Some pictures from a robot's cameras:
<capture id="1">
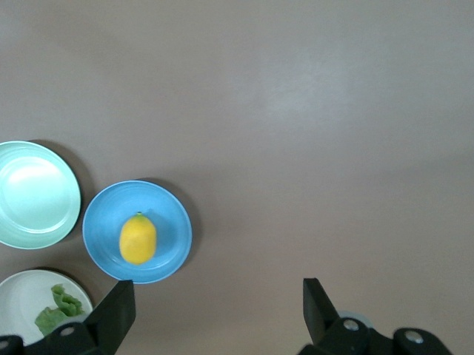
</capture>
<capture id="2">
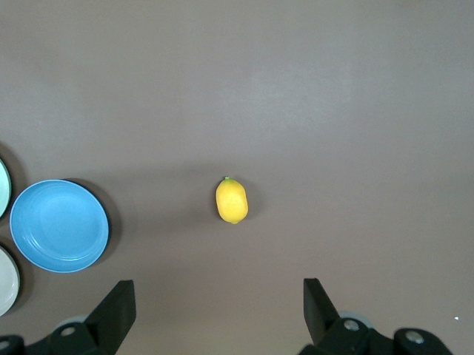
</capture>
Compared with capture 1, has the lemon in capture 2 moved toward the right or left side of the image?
right

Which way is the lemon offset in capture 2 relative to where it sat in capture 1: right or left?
right

